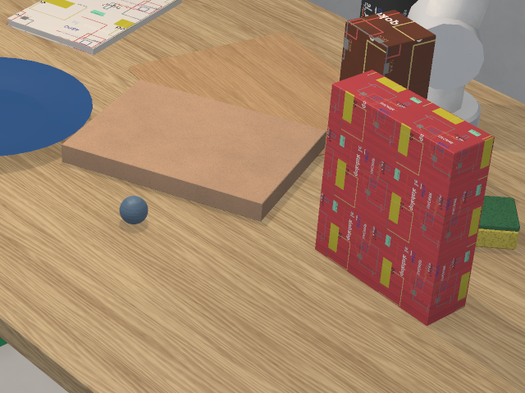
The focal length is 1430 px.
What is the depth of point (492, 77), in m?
2.250
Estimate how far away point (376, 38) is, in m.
1.576
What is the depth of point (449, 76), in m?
1.722
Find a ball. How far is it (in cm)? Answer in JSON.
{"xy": [134, 210], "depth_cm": 155.8}
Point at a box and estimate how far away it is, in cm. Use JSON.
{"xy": [402, 194], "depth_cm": 142.1}
